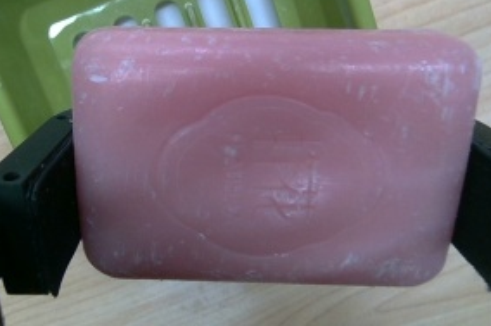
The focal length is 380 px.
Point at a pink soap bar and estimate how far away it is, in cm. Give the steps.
Location: (274, 140)
Edges: (76, 154), (465, 158)
Apparent size = sqrt((465 - 76)**2 + (158 - 154)**2) = 389 px
Physical size ~ 7.1 cm
Depth = focal length * physical size / apparent size = 380 * 7.1 / 389 = 6.9 cm
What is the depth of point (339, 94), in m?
0.062
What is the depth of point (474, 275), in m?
0.173
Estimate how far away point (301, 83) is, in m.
0.062
